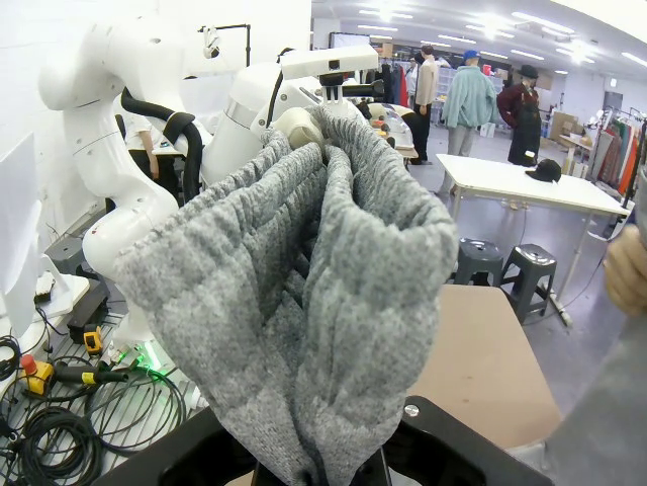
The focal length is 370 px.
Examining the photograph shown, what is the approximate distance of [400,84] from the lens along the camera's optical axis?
3.480 m

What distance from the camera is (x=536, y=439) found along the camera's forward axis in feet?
1.582

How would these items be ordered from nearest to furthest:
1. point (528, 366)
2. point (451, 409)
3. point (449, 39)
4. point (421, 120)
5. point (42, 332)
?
point (451, 409), point (528, 366), point (42, 332), point (421, 120), point (449, 39)

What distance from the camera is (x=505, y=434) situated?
50.2 centimetres

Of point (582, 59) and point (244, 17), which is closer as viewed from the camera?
point (244, 17)

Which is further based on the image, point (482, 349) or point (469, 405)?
point (482, 349)

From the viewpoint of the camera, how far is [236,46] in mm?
2131

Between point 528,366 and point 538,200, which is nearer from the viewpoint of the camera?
point 528,366

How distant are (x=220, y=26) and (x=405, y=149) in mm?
1491

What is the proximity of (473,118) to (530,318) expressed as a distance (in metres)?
2.225

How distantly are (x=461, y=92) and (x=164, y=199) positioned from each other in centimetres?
340.0

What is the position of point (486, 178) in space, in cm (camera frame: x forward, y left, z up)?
(174.0, -84.2, 38.5)

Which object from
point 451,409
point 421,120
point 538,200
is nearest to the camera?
point 451,409

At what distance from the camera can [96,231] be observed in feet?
1.849

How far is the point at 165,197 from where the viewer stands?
2.355 ft

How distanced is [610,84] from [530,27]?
2170mm

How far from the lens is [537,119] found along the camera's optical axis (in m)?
3.123

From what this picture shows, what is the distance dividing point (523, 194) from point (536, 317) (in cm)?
88.2

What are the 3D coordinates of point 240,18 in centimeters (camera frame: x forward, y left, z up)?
(326.9, 88.4, 248.5)

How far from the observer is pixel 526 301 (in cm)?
191.9

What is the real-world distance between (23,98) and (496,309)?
3.089 m

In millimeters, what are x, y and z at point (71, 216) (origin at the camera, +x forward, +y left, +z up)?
(2691, 2225, 328)

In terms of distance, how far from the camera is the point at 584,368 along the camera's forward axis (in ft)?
5.306
